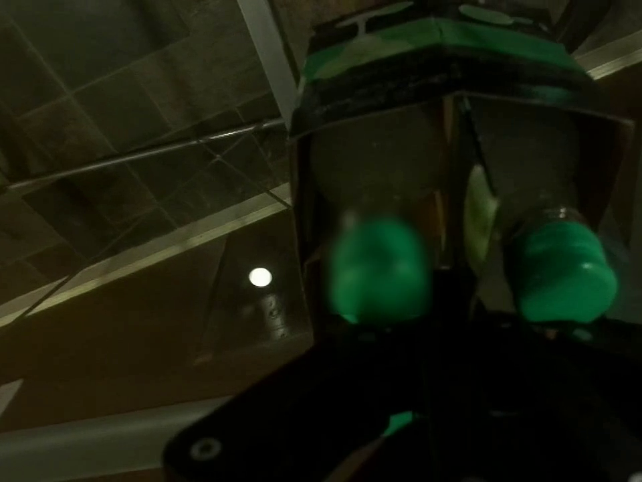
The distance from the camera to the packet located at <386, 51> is 18.5 cm.
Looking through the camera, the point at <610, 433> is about 7.6 cm away.
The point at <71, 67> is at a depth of 105.3 cm.
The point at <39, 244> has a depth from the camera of 137.6 cm.
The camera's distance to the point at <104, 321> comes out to 110.6 cm.
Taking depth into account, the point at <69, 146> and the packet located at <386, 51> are 116.8 cm apart.
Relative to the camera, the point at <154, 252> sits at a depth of 127.7 cm.
